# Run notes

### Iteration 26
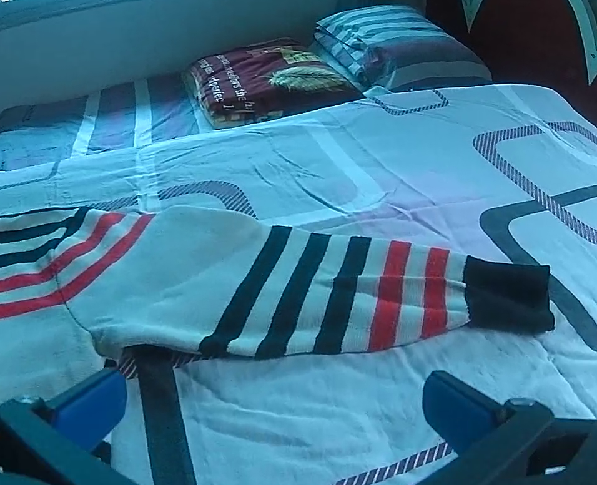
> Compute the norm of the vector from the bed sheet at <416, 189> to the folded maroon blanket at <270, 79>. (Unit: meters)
Just about 1.03 metres.
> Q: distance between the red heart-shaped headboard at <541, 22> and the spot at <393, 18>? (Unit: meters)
It comes to 0.56 metres.

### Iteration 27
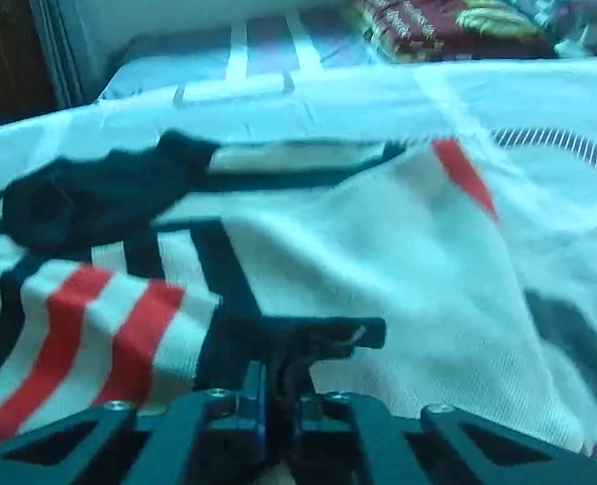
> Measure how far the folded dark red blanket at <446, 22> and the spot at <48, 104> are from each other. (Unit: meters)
Straight line: 1.59 metres.

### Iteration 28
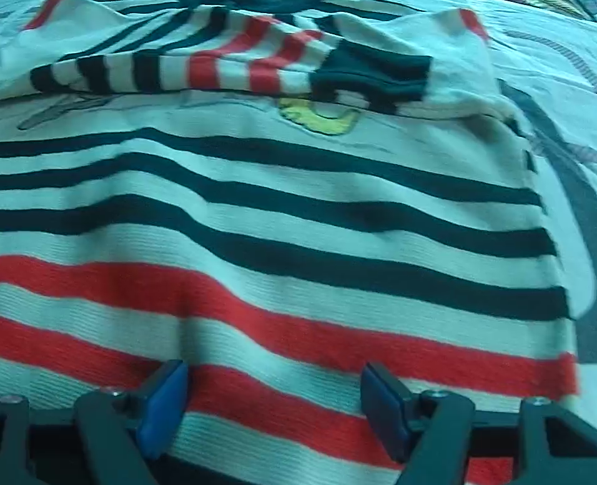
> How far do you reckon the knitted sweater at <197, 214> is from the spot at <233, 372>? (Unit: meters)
approx 0.08 metres

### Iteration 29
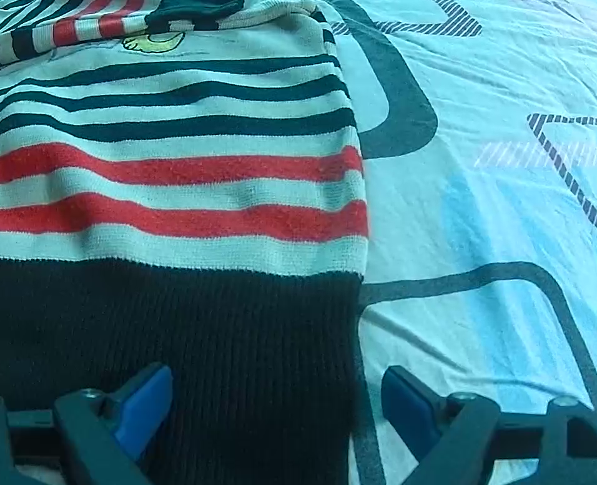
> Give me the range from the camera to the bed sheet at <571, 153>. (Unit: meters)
Looks like 0.25 metres.
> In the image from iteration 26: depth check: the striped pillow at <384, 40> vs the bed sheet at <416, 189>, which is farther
I think the striped pillow.
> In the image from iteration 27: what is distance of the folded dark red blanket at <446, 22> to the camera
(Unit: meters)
Looks like 1.10 metres.
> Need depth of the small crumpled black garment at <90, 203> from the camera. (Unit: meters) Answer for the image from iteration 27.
Around 0.27 metres.
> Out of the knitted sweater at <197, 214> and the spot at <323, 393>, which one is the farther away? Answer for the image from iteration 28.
The knitted sweater at <197, 214> is further.
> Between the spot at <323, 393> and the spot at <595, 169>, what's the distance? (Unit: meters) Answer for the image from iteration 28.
approx 0.25 metres
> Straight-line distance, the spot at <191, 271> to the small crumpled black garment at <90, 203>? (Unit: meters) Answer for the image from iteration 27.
About 0.10 metres apart.
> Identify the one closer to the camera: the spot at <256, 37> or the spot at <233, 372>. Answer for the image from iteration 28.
I'd say the spot at <233, 372>.
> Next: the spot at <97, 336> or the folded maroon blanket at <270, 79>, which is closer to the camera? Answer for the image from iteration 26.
Pretty sure it's the spot at <97, 336>.
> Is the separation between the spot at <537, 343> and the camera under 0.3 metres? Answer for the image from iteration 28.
Yes.
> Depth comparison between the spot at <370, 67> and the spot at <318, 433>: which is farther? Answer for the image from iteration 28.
My answer is the spot at <370, 67>.
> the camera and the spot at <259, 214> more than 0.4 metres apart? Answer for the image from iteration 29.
No.
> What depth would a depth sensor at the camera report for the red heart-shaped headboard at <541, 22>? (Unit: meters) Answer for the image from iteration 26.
Estimated at 1.35 metres.
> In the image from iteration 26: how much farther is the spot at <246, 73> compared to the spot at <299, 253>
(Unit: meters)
About 1.05 metres further away.
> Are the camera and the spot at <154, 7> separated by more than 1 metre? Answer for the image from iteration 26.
Yes.
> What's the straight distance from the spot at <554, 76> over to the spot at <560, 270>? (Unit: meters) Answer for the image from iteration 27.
About 0.28 metres apart.
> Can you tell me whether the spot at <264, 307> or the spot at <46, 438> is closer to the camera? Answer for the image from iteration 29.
Looks like the spot at <46, 438>.
